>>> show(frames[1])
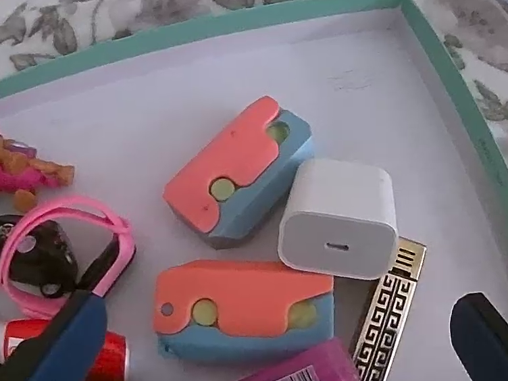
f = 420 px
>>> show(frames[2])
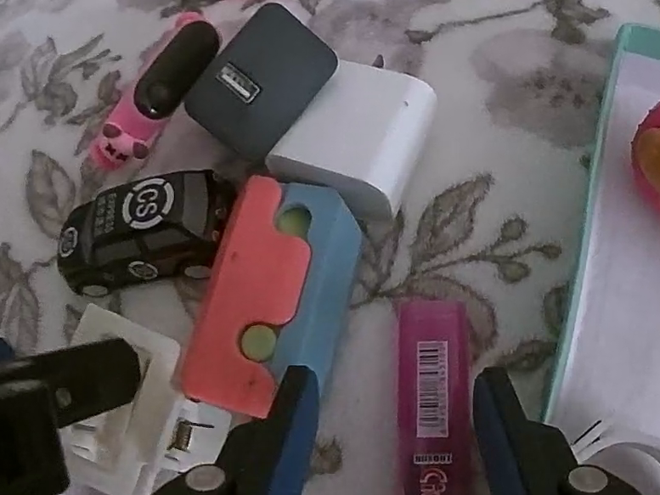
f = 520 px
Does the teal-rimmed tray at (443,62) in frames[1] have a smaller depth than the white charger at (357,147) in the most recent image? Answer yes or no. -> no
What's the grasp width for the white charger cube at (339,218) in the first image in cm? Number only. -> 3.9
